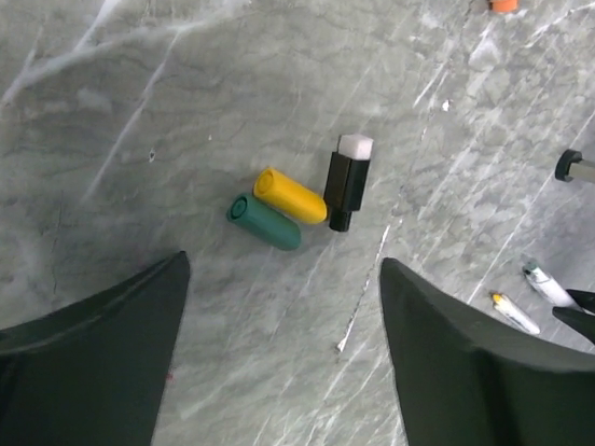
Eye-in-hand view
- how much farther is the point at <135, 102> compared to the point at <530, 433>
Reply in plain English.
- Something like 6.7 cm.
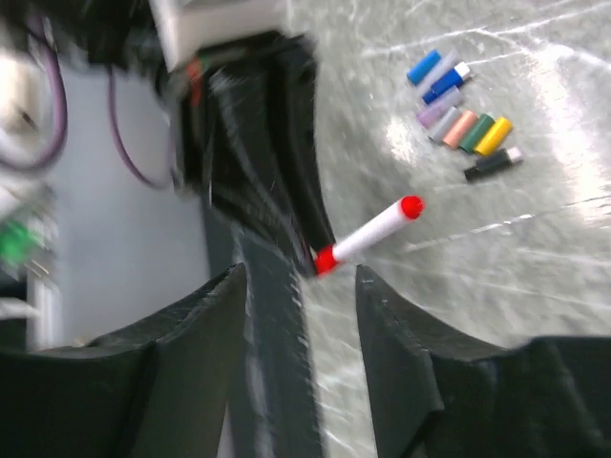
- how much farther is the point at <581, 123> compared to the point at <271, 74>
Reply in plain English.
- Something like 8.0 cm.
